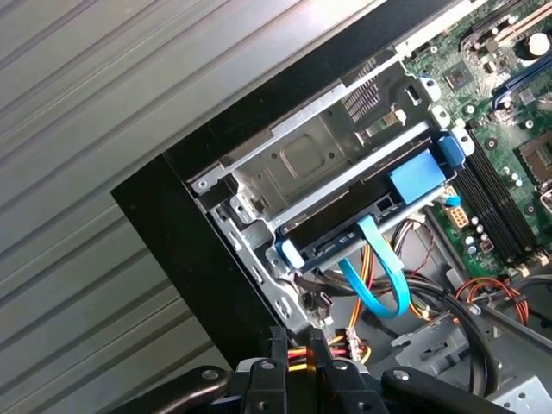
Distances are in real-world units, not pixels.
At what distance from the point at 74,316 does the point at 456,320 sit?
38.1 centimetres

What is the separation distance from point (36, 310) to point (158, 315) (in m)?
0.132

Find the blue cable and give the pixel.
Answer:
(399, 288)

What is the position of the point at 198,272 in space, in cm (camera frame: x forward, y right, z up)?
(17.8, -4.0, -3.2)

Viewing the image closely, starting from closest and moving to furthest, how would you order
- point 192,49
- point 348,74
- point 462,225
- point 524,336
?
point 348,74 → point 524,336 → point 462,225 → point 192,49

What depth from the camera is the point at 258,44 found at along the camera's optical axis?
1.114 feet

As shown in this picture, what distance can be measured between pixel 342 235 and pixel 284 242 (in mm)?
36

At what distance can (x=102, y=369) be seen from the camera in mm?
366

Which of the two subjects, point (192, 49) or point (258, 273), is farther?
point (192, 49)

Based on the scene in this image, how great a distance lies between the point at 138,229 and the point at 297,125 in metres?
0.099

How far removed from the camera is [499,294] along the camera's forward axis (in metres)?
0.319

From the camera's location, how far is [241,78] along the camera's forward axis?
0.342 metres

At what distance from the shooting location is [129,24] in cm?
33.9

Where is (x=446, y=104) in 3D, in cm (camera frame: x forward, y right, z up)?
(32.3, 16.2, 10.2)

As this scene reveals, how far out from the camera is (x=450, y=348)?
29.6 cm

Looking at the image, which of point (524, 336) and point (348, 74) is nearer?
point (348, 74)

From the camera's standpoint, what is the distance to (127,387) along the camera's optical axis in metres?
0.368

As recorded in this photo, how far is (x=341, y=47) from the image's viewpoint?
169mm
